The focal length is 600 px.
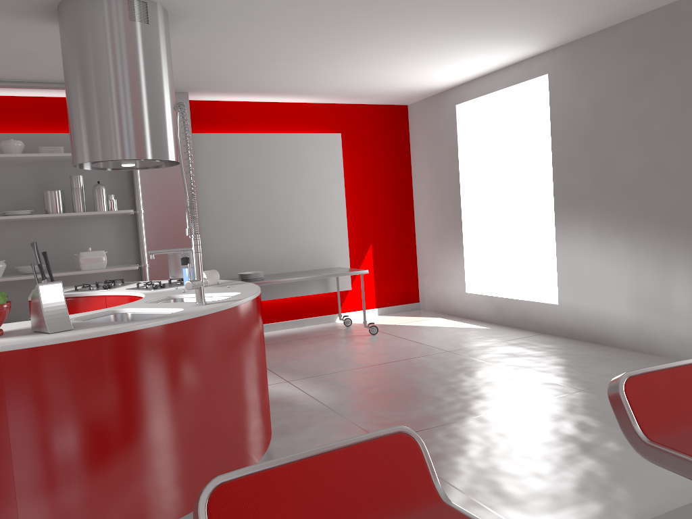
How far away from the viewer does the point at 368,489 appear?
3.12 ft

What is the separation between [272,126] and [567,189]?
3.30 m

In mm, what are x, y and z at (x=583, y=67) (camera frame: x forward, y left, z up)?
(5033, -1995, 1609)

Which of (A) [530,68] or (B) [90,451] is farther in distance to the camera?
(A) [530,68]

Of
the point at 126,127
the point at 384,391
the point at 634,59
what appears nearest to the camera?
the point at 126,127

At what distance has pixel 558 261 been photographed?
549 centimetres

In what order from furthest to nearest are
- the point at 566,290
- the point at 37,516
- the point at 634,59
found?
the point at 566,290 > the point at 634,59 > the point at 37,516

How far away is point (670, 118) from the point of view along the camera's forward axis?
437cm

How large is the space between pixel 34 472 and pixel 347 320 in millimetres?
4923

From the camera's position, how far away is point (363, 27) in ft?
14.3

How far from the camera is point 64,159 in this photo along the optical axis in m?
5.31

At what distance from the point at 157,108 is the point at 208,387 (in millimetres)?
1914

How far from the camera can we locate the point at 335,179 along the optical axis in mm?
6829

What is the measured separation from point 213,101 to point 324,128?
1322 mm

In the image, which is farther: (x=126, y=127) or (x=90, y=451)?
(x=126, y=127)

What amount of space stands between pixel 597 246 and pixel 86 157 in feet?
13.1

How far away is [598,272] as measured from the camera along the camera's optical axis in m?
5.09

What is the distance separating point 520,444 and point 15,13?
385cm

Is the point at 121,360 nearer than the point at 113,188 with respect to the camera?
Yes

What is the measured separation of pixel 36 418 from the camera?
2008mm

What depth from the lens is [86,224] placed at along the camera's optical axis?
18.8 ft

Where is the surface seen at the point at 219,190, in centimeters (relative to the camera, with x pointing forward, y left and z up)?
(627, 132, 72)

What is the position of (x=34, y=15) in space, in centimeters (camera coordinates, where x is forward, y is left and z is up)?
(370, 192, 151)
